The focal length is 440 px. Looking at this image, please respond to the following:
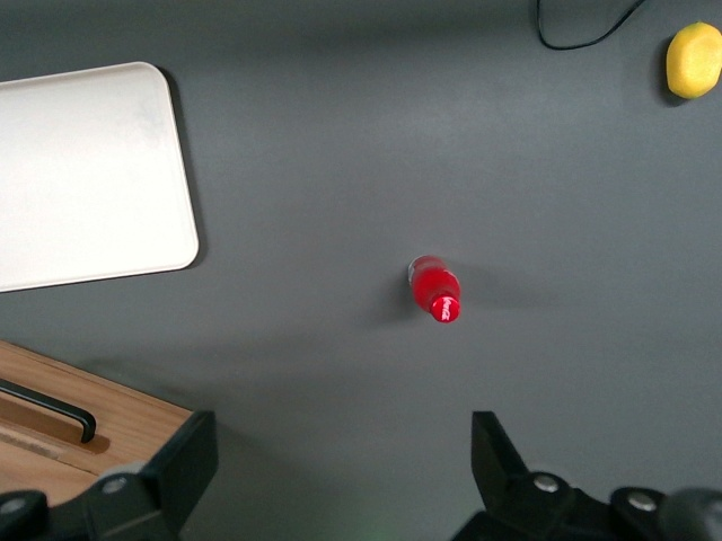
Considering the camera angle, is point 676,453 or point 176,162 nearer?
point 176,162

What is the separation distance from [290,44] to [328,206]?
209 millimetres

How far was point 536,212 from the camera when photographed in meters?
0.574

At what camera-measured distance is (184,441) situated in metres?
0.119

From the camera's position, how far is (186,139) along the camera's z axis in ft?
1.872

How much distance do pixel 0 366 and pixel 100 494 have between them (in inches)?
25.61

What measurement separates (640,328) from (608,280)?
0.281 feet

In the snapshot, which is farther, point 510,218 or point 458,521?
point 458,521

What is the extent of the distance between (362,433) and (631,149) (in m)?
0.534

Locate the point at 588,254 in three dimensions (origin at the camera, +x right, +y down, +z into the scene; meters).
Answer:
(0.299, -0.023, 0.583)

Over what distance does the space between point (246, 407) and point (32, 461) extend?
0.253m

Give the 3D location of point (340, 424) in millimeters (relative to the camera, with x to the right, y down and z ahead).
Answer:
(-38, 225, 637)

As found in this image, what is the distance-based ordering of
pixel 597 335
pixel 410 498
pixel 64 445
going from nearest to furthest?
pixel 64 445
pixel 597 335
pixel 410 498

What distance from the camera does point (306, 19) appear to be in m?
0.540

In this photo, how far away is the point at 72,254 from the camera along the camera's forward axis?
23.75 inches

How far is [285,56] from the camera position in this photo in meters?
0.548

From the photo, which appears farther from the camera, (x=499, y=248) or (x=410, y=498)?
(x=410, y=498)

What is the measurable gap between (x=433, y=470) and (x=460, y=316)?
242mm

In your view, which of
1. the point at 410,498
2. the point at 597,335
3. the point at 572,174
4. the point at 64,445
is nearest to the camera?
the point at 64,445

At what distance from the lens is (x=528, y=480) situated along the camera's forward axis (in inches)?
3.82

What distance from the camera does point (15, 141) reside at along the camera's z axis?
57.6 cm

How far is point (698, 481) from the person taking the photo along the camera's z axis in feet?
2.104

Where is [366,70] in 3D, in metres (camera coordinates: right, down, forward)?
(0.000, -0.255, 0.548)
